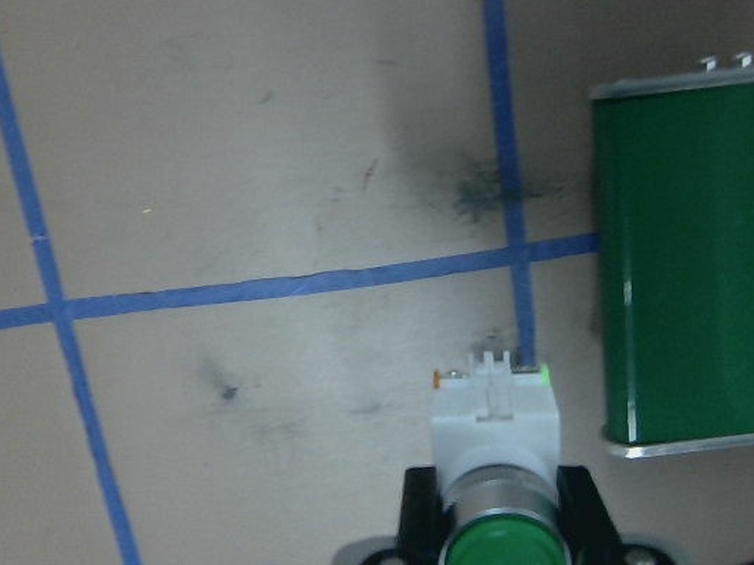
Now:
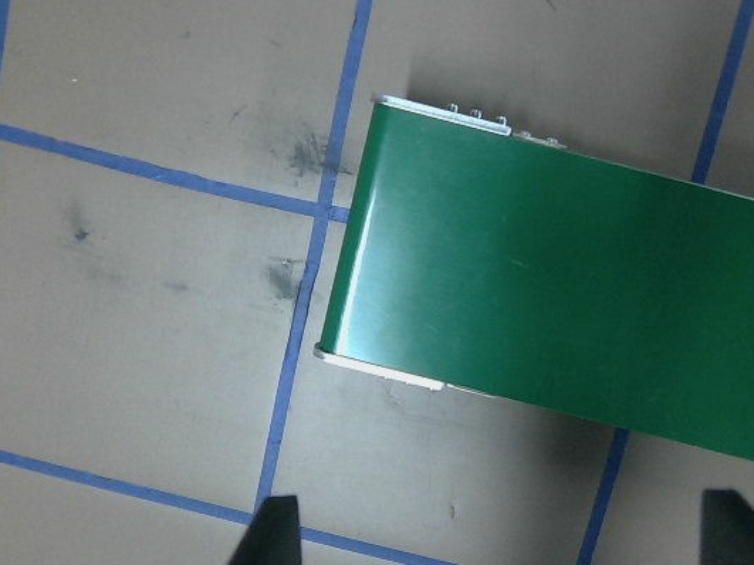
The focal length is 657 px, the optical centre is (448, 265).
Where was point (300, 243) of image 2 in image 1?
[502, 303]
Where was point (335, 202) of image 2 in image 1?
[532, 237]
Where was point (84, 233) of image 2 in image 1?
[232, 390]
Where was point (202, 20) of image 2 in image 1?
[280, 70]
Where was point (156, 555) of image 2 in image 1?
out of view
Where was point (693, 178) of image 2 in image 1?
out of view
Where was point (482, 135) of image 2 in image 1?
out of view
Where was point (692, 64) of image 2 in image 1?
out of view
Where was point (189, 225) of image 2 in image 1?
[358, 332]
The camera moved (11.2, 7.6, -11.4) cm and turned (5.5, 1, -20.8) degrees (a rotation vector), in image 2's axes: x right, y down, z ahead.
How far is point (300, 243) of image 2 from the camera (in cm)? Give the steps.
Match in image 1: (502, 303)
Lens distortion: small
With the camera's turn undone = (502, 303) rotated by (-5.5, -1, 20.8) degrees = (463, 380)
Disparity in x = 463 - 300 = 163 px
Pixels from centre = 463 - 448 = 15 px
Depth = (focal length * move right - pixels from centre * move ahead) / disparity = (657 * 11.2 - 15 * (-11.4)) / 163 = (7358.4 - (-171)) / 163 = 7529.4 / 163 = 46.2 cm
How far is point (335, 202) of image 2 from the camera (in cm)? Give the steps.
Match in image 1: (532, 237)
Lens distortion: small
With the camera's turn undone = (532, 237) rotated by (-5.5, -1, 20.8) degrees = (514, 328)
Disparity in x = 514 - 335 = 179 px
Pixels from centre = 514 - 448 = 66 px
Depth = (focal length * move right - pixels from centre * move ahead) / disparity = (657 * 11.2 - 66 * (-11.4)) / 179 = (7358.4 - (-752.4)) / 179 = 8110.8 / 179 = 45.3 cm
